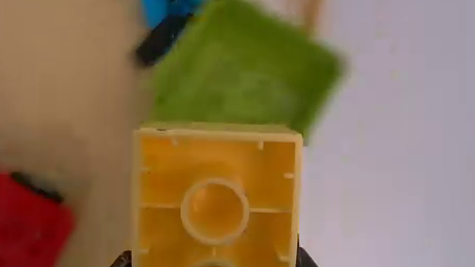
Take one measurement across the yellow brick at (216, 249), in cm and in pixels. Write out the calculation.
Physical size ≈ 3.3 cm
Edges: (132, 247), (296, 251)
Size in pixels = √((296 - 132)² + (251 - 247)²) = 164 px
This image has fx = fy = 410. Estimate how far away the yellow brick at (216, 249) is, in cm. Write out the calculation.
Depth = focal length × physical size / size in pixels = 410 × 3.3 / 164 = 8.2 cm
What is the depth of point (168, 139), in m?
0.084
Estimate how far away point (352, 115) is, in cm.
21.0
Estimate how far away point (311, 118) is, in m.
0.162
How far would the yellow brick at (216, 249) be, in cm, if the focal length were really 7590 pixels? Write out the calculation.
Depth = focal length × physical size / size in pixels = 7590 × 3.3 / 164 = 152.7 cm
